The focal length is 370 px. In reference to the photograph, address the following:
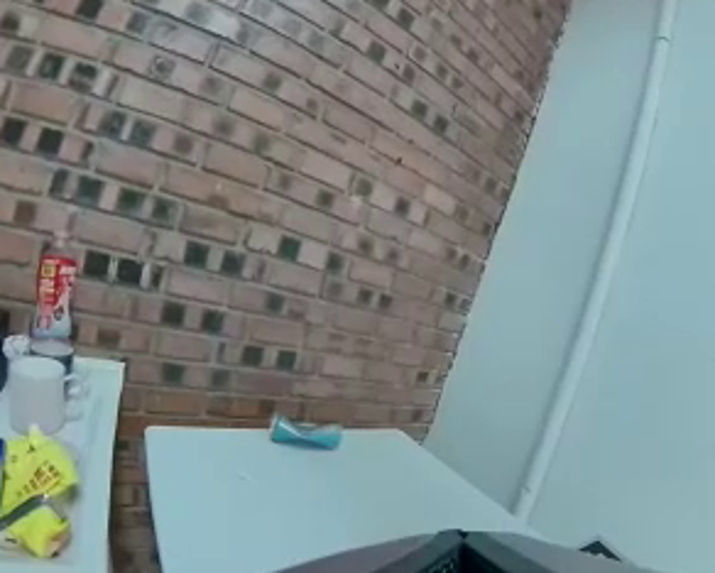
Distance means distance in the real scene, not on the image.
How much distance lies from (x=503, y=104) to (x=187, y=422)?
1.165m

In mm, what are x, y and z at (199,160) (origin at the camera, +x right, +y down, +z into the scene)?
(-301, -239, 713)

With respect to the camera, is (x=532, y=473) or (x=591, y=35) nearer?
(x=532, y=473)

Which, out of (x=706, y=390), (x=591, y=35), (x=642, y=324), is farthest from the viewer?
(x=591, y=35)

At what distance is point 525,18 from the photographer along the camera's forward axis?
990 mm

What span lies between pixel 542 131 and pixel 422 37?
0.465 m

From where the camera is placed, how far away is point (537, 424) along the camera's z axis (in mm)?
796

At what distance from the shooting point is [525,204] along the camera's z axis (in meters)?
1.024

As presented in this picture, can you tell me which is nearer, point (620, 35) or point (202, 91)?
point (202, 91)

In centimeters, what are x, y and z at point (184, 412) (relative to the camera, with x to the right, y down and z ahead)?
(-37.8, 25.3, 76.7)

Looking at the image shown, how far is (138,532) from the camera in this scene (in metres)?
0.735

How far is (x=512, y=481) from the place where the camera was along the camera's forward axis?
805 millimetres

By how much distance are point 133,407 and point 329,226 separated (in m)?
0.555

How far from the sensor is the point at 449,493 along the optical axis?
649 mm

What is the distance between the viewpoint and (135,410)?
2.361 feet

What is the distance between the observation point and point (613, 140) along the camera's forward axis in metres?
0.824

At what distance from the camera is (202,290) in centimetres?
75.5

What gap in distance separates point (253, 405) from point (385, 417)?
38.0cm

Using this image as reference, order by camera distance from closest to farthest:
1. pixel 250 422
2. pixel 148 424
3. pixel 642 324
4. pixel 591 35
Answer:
pixel 642 324 → pixel 148 424 → pixel 250 422 → pixel 591 35

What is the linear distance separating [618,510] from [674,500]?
12.9cm

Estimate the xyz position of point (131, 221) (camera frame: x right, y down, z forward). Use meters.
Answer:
(-0.415, -0.126, 0.677)

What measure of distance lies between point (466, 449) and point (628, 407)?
0.492m

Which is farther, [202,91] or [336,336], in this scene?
[336,336]
